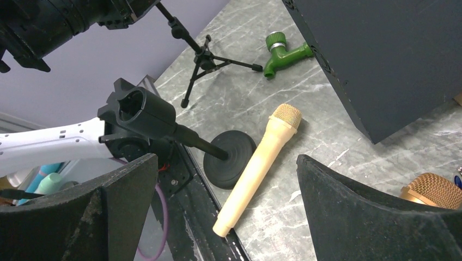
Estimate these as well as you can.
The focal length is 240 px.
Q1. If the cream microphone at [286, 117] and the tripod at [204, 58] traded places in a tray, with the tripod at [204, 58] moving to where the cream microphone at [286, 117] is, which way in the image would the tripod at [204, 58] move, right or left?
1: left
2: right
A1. 2

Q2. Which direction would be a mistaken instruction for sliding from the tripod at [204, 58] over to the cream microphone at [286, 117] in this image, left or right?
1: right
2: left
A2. 2

